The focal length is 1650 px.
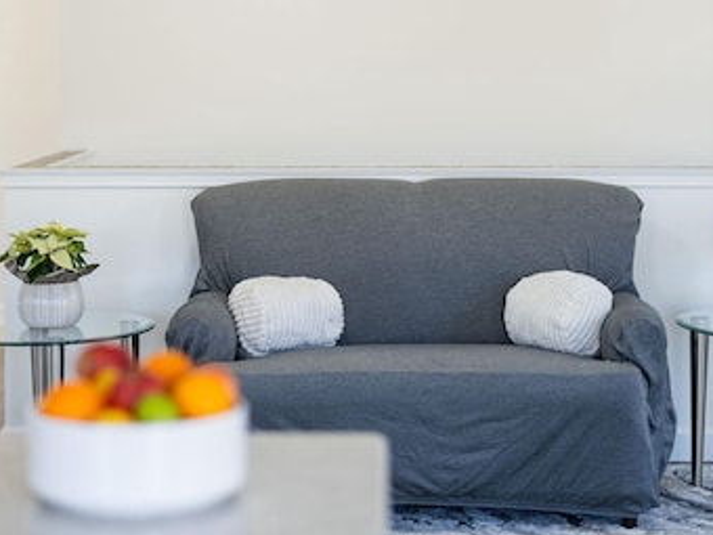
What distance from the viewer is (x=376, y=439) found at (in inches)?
86.3

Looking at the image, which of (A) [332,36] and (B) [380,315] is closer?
(B) [380,315]

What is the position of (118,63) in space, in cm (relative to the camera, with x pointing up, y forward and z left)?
(78, 627, 91)

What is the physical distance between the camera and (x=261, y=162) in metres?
6.36

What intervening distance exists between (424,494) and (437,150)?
2277 mm

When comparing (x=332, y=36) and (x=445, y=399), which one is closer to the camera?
(x=445, y=399)

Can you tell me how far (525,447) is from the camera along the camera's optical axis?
4.28m

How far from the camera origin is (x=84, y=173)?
5.08m

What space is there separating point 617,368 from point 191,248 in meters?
1.48

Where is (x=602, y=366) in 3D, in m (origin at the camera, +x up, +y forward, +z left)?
(-0.25, 4.32, -0.64)

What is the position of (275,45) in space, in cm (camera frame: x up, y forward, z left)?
(85, 629, 31)

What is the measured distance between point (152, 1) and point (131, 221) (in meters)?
1.42

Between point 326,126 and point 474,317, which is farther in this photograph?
point 326,126

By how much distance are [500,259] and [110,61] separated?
2136 millimetres

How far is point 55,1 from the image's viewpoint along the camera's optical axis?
7209mm

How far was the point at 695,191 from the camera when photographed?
5084 mm

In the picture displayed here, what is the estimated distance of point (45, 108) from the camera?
24.0 ft

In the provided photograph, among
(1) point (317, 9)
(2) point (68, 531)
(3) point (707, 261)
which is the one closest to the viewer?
(2) point (68, 531)

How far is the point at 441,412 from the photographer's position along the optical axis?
4250mm

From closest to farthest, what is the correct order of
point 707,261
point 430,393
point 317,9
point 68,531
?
point 68,531 < point 430,393 < point 707,261 < point 317,9

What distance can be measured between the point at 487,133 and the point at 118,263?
70.6 inches

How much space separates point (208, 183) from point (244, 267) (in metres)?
0.42

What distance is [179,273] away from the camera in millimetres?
5131
